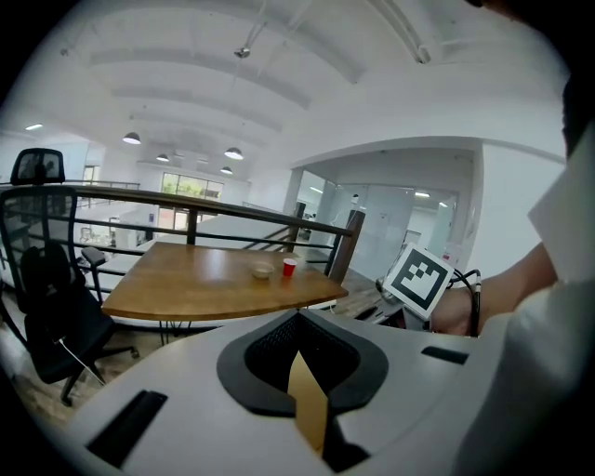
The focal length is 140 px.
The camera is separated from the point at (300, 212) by 2.80 meters.
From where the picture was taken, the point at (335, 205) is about 4.42 meters away.
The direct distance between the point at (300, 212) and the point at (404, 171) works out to 2.51 meters.
